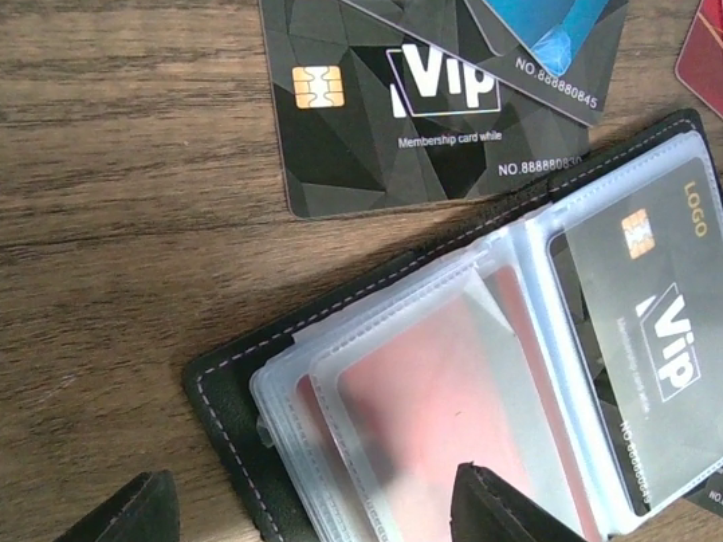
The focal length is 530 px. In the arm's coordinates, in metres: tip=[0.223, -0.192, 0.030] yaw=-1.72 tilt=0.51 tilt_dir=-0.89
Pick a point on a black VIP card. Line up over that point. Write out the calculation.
Black VIP card: pixel (643, 270)
Going straight down, the gripper lands at: (298, 480)
Offset right in the image ≈ 0.095 m
Offset up in the image ≈ 0.042 m
Image right, in the arm's axes = (cos(yaw), sin(yaw)) = (cos(-1.72), sin(-1.72)) = (-0.149, -0.989)
Image up, in the arm's axes = (-sin(yaw), cos(yaw)) = (0.989, -0.149)
Move = offset right · image right + offset up · image up = 0.095 · (-0.149, -0.989) + 0.042 · (0.989, -0.149) = (0.027, -0.100) m
New position = tip + move = (0.223, -0.192) + (0.027, -0.100) = (0.250, -0.292) m
Distance to move = √(0.027² + (-0.100)²) = 0.104 m
Lined up before moving (within 0.02 m)? 0.104 ≥ 0.02, so no
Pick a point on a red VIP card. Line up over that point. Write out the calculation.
Red VIP card: pixel (702, 63)
Going straight down, the gripper lands at: (298, 480)
Offset right in the image ≈ 0.127 m
Offset up in the image ≈ 0.101 m
Image right, in the arm's axes = (cos(yaw), sin(yaw)) = (cos(-1.72), sin(-1.72)) = (-0.149, -0.989)
Image up, in the arm's axes = (-sin(yaw), cos(yaw)) = (0.989, -0.149)
Move = offset right · image right + offset up · image up = 0.127 · (-0.149, -0.989) + 0.101 · (0.989, -0.149) = (0.081, -0.141) m
New position = tip + move = (0.223, -0.192) + (0.081, -0.141) = (0.304, -0.333) m
Distance to move = √(0.081² + (-0.141)²) = 0.163 m
Lined up before moving (within 0.02 m)? 0.163 ≥ 0.02, so no
